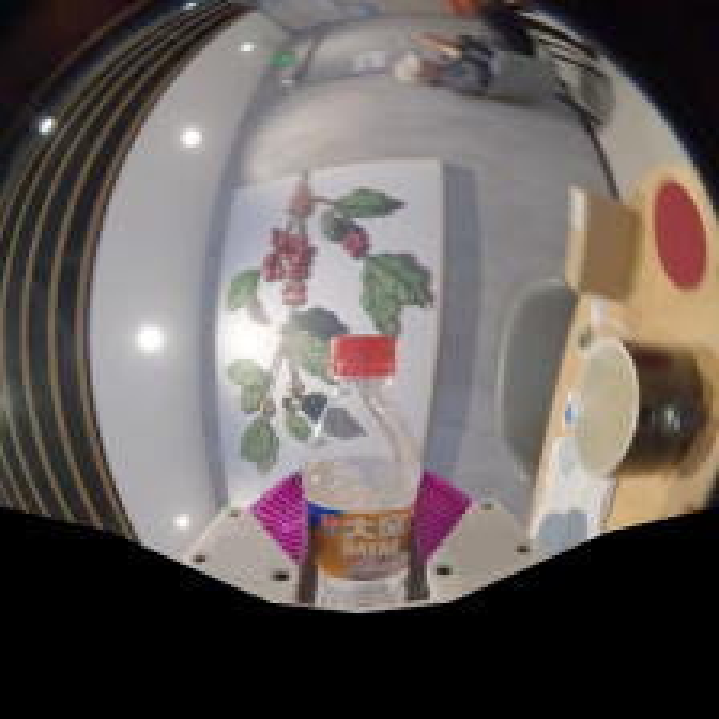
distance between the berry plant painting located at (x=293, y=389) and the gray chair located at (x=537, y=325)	111.9 centimeters
